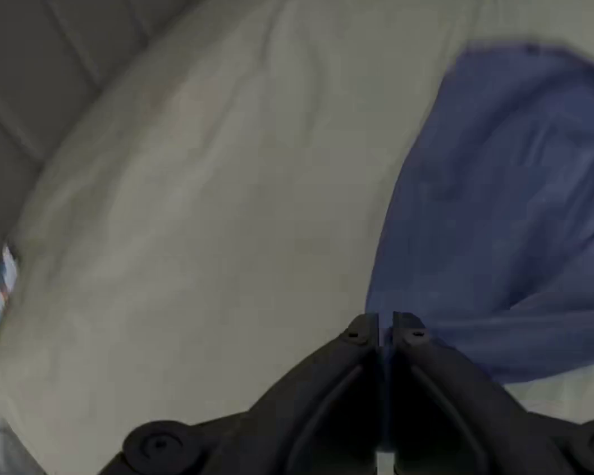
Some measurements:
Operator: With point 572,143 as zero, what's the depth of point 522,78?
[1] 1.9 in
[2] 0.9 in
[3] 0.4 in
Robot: 1
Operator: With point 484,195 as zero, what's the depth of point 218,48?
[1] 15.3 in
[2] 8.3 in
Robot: 2
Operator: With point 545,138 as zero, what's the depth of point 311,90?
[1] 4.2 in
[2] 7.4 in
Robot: 1
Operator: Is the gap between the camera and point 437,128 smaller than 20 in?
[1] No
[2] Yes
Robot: 2
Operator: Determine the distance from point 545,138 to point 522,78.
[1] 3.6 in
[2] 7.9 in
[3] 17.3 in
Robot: 1
